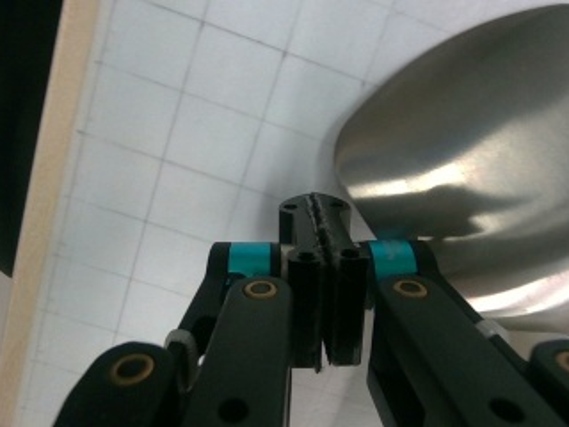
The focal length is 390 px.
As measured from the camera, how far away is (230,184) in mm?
114

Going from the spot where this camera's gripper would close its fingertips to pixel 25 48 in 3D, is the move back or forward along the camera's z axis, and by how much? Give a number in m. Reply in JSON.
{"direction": "forward", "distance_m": 0.075}

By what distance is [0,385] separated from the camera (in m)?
0.132

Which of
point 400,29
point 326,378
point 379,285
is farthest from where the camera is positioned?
point 326,378

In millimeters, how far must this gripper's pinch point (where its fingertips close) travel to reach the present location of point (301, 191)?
13

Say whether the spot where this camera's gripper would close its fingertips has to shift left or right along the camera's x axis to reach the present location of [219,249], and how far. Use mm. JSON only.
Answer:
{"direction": "left", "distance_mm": 18}

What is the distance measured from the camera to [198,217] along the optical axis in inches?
4.59

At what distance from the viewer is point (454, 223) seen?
0.111m

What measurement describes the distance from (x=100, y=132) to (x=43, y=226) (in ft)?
0.145

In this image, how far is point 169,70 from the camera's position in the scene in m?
0.106

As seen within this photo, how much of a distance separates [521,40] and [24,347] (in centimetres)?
18.1

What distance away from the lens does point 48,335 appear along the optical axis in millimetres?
124

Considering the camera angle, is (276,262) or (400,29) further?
(400,29)

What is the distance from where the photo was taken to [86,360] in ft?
0.416

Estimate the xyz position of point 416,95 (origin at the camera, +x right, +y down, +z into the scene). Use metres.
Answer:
(0.037, -0.033, 0.110)

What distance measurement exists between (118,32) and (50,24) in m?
0.120

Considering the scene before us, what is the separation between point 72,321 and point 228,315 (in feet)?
0.293

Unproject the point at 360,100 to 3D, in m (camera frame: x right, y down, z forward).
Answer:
(0.021, -0.032, 0.110)

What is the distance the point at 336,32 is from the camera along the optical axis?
0.105 metres

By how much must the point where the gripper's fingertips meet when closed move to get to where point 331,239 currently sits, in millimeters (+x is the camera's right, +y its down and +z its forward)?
(5, -1, -34)

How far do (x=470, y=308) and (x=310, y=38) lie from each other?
0.258 feet

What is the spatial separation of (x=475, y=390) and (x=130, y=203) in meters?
0.100

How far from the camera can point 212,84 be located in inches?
4.23

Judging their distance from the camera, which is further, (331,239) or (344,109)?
(344,109)

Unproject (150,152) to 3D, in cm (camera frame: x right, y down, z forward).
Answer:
(-3.9, -1.8, 11.1)

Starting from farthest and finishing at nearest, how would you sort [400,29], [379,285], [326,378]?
[326,378], [400,29], [379,285]
